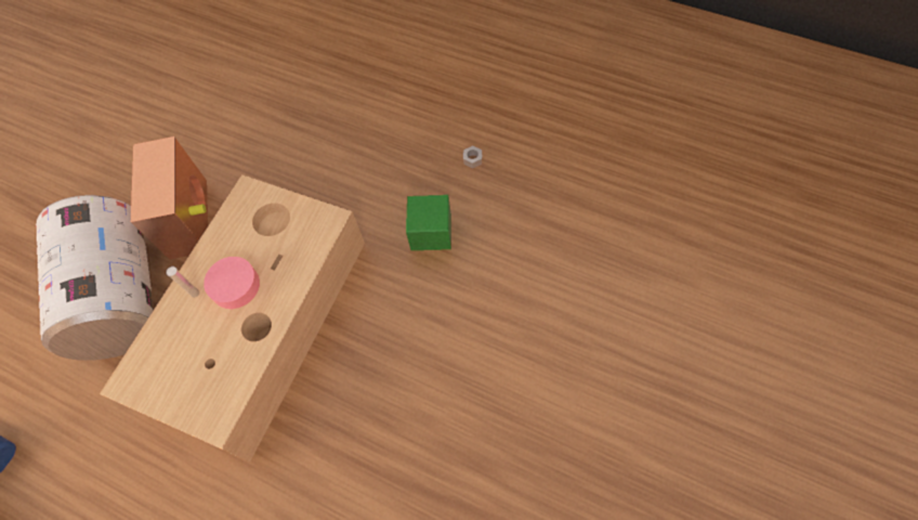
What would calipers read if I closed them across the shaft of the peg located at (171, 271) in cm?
0.7 cm

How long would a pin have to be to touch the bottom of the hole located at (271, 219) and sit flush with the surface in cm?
1.3 cm

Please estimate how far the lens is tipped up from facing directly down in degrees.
27 deg

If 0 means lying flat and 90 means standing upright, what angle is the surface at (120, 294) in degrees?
51 deg

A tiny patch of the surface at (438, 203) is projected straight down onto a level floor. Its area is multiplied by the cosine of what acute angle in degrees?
0 deg

